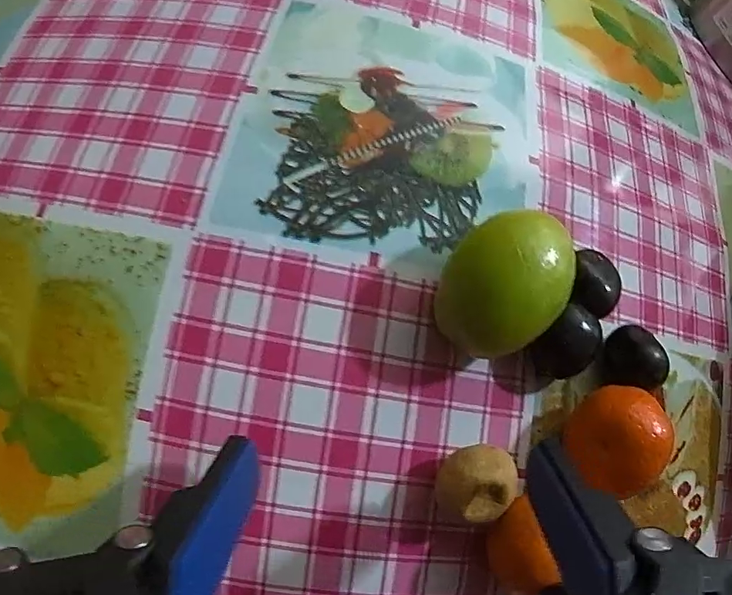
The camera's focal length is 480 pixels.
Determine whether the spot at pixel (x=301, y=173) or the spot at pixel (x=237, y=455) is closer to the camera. spot at pixel (x=237, y=455)
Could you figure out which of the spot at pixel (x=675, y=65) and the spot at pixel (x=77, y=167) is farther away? spot at pixel (x=675, y=65)
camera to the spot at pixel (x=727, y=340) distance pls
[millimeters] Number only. 186
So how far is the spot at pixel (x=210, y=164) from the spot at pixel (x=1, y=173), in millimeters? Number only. 89
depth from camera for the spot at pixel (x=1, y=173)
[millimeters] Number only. 139
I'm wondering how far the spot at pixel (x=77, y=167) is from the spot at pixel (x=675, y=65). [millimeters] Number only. 333
